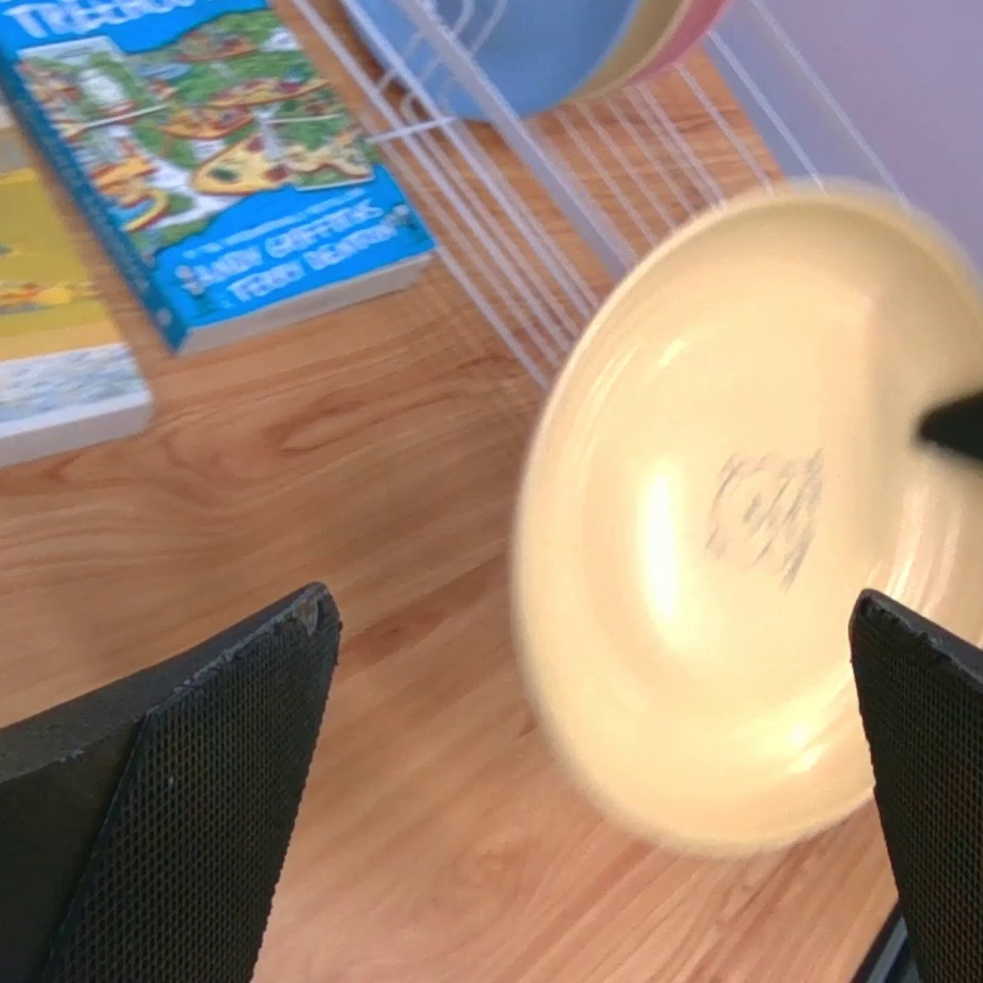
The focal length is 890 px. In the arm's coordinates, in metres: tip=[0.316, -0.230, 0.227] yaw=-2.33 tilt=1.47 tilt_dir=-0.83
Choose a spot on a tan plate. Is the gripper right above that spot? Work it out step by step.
Tan plate: at (736, 493)
Where the gripper would land: (229, 834)
Offset right in the image ≈ 0.094 m
Offset up in the image ≈ 0.090 m
Image right, in the arm's axes = (cos(yaw), sin(yaw)) = (cos(-2.33), sin(-2.33)) = (-0.688, -0.725)
Image up, in the arm's axes = (-sin(yaw), cos(yaw)) = (0.725, -0.688)
Move = offset right × image right + offset up × image up = 0.094 × (-0.688, -0.725) + 0.090 × (0.725, -0.688) = (0.001, -0.130) m
Goal = tip + move = (0.316, -0.230) + (0.001, -0.130) = (0.317, -0.360) m
Length of the move = √(0.001² + (-0.130)²) = 0.130 m
Lined up (within 0.02 m)? 0.130 ≥ 0.02, so no
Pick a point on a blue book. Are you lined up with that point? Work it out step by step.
Blue book: at (202, 141)
Where the gripper would land: (229, 834)
Offset right in the image ≈ -0.083 m
Offset up in the image ≈ 0.270 m
Image right, in the arm's axes = (cos(yaw), sin(yaw)) = (cos(-2.33), sin(-2.33)) = (-0.688, -0.725)
Image up, in the arm's axes = (-sin(yaw), cos(yaw)) = (0.725, -0.688)
Move = offset right × image right + offset up × image up = -0.083 × (-0.688, -0.725) + 0.270 × (0.725, -0.688) = (0.253, -0.126) m
Goal = tip + move = (0.316, -0.230) + (0.253, -0.126) = (0.569, -0.356) m
Length of the move = √(0.253² + (-0.126)²) = 0.283 m
Lined up (within 0.02 m)? 0.283 ≥ 0.02, so no
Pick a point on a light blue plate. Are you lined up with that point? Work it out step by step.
Light blue plate: at (548, 43)
Where the gripper would land: (229, 834)
Offset right in the image ≈ 0.049 m
Offset up in the image ≈ 0.390 m
Image right, in the arm's axes = (cos(yaw), sin(yaw)) = (cos(-2.33), sin(-2.33)) = (-0.688, -0.725)
Image up, in the arm's axes = (-sin(yaw), cos(yaw)) = (0.725, -0.688)
Move = offset right × image right + offset up × image up = 0.049 × (-0.688, -0.725) + 0.390 × (0.725, -0.688) = (0.249, -0.304) m
Goal = tip + move = (0.316, -0.230) + (0.249, -0.304) = (0.565, -0.534) m
Length of the move = √(0.249² + (-0.304)²) = 0.393 m
Lined up (within 0.02 m)? 0.393 ≥ 0.02, so no
